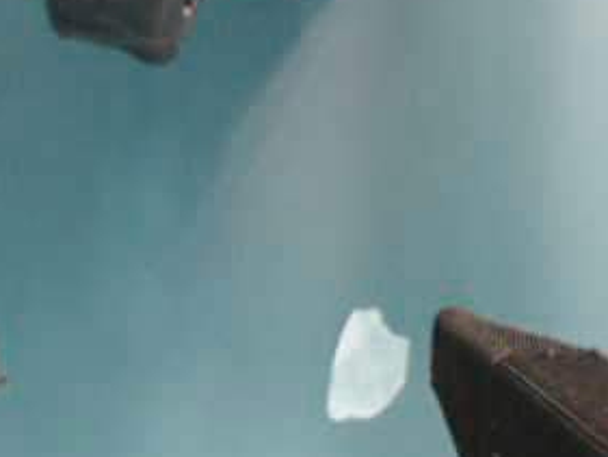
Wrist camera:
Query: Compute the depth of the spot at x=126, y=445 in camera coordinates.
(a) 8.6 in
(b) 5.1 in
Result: a
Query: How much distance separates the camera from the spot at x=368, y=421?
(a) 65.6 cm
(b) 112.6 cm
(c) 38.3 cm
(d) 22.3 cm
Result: d
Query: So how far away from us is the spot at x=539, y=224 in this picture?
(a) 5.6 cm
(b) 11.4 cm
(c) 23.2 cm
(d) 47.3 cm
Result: c
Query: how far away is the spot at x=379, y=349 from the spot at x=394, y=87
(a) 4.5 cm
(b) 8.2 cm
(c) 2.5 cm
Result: a
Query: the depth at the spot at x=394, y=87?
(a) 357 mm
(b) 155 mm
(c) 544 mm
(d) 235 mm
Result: d
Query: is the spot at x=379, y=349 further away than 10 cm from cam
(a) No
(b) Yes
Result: b
